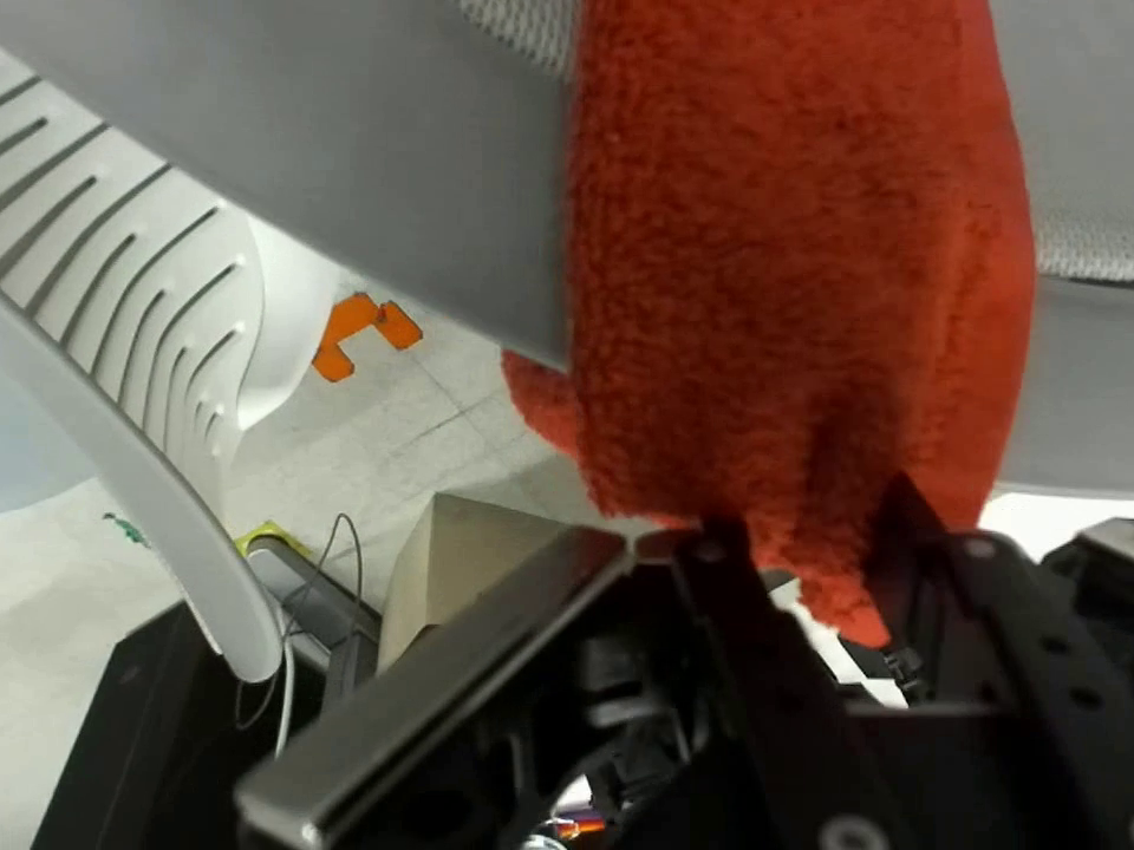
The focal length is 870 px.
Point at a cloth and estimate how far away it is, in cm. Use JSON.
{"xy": [801, 252], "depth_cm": 13.7}
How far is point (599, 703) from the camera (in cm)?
10.3
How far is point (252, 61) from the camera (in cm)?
12.1
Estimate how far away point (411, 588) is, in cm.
124.6
